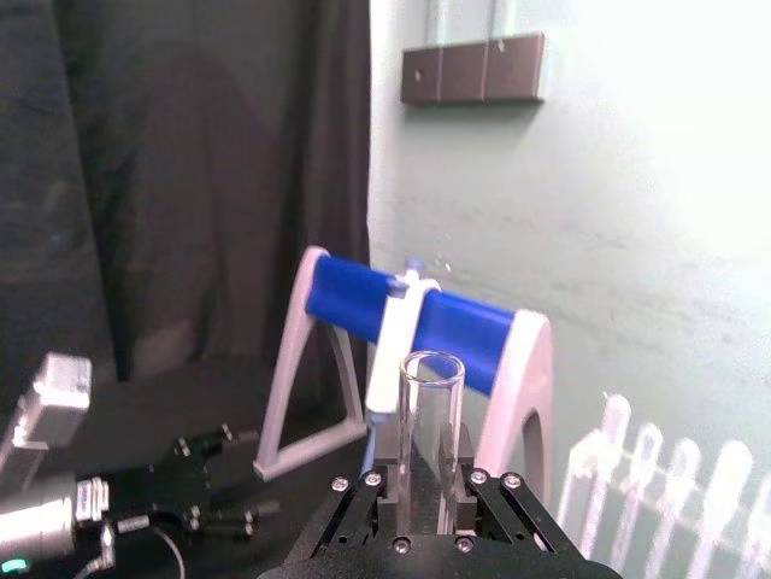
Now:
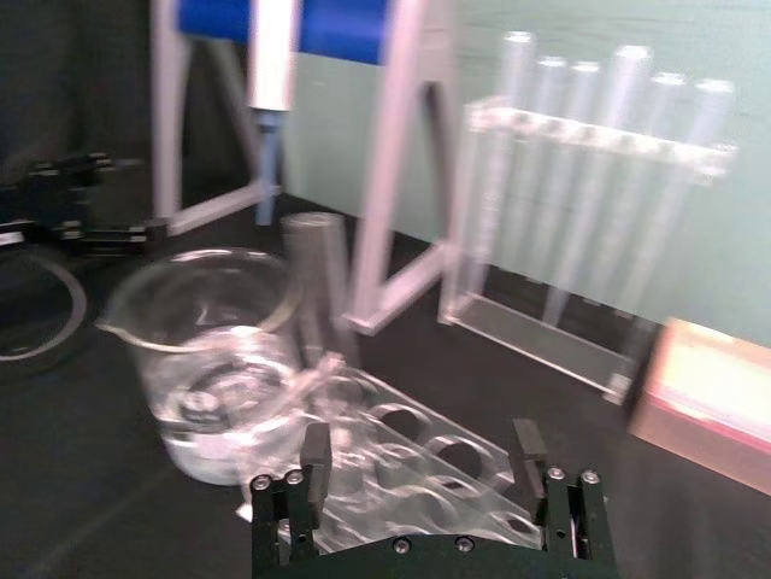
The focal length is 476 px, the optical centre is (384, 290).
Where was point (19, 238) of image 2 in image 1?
[147, 522]
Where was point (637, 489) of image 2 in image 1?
out of view
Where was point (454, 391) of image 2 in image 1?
out of view
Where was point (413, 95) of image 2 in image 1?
[516, 430]
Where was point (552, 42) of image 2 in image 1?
[637, 313]
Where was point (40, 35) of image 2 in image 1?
[192, 275]
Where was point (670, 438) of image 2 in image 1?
out of view
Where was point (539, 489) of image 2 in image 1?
on the gripper
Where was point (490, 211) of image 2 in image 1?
[590, 545]
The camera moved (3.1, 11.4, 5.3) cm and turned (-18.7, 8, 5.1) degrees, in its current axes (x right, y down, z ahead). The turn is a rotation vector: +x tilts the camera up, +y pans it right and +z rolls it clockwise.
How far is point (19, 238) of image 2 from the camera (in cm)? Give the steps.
Match in image 1: (147, 522)
Lens distortion: small
With the camera's turn undone = (147, 522) rotated by (18.7, -8, -5.1) degrees = (103, 383)
Disparity in y = 383 − 238 = 145 px
Pixels from centre = 383 − 290 = 93 px
Depth = (focal length × move down − pixels from centre × move ahead) / disparity = (476 × 11.4 − 93 × 5.3) / 145 = (5426.4 − 492.9) / 145 = 4933.5 / 145 = 34.0 cm
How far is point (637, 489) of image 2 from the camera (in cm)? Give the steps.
Match in image 1: out of view, so can't triangulate
Depth by eye ≈ 30.1 cm
